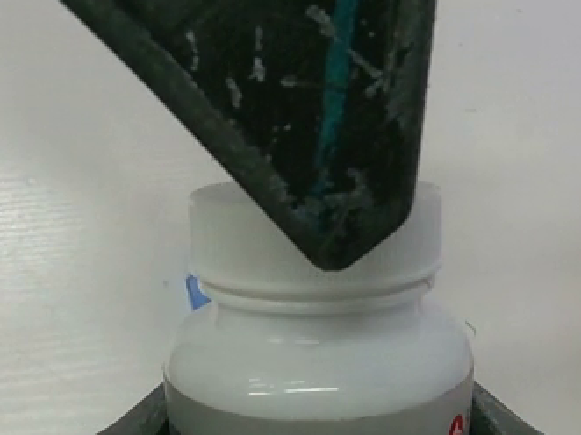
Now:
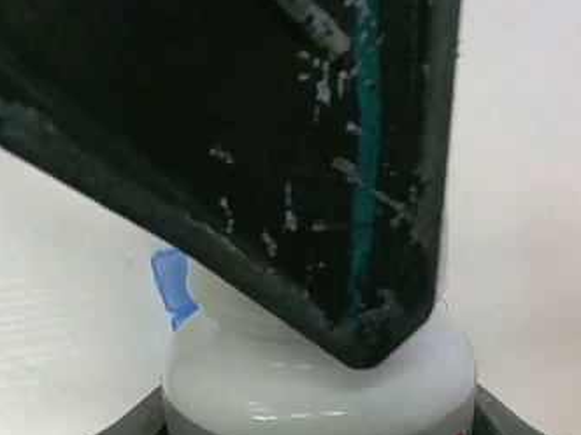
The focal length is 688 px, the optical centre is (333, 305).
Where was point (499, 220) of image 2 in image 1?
[528, 249]
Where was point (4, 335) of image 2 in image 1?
[45, 351]
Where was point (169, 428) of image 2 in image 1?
on the gripper
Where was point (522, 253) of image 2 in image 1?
[551, 282]
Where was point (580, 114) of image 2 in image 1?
out of view
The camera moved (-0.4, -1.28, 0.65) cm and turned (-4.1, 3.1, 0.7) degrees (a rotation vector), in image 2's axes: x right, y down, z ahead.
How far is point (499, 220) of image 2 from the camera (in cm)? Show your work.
Match in image 1: (528, 249)
Lens distortion: small
Corrected for the turn = (528, 249) rotated by (4.1, -3.1, -0.7) degrees = (489, 198)
Shift in y = 198 - 220 = -22 px
Pixels from centre = 198 - 305 = -107 px
Depth = (focal length * move down - pixels from centre * move ahead) / shift = (688 * (-1.28) - (-107) * 0.65) / (-22) = (-880.64 - (-69.55)) / (-22) = -811.09 / (-22) = 36.9 cm
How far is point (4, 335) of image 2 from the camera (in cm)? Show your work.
Match in image 1: (45, 351)
Lens distortion: small
Corrected for the turn = (45, 351) rotated by (4.1, -3.1, -0.7) degrees = (1, 306)
Shift in y = 306 - 335 = -29 px
Pixels from centre = 306 - 305 = 1 px
Depth = (focal length * move down - pixels from centre * move ahead) / shift = (688 * (-1.28) - 1 * 0.65) / (-29) = (-880.64 - 0.65) / (-29) = -881.29 / (-29) = 30.4 cm
